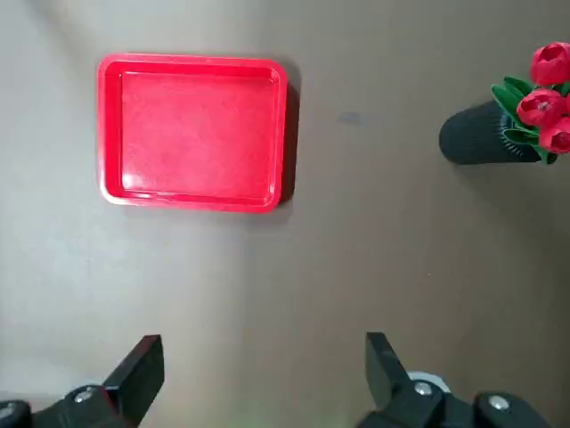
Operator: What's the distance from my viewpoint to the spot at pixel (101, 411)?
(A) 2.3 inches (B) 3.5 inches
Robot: (B)
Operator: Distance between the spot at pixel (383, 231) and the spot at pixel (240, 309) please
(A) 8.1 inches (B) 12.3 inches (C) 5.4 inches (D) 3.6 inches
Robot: (B)
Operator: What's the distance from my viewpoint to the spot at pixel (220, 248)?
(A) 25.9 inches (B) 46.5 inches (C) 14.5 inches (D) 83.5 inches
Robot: (A)
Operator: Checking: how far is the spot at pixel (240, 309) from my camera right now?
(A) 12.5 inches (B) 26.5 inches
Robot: (B)
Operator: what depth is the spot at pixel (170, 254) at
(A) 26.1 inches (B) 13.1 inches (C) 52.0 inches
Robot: (A)
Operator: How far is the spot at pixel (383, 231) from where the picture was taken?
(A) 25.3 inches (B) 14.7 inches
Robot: (A)
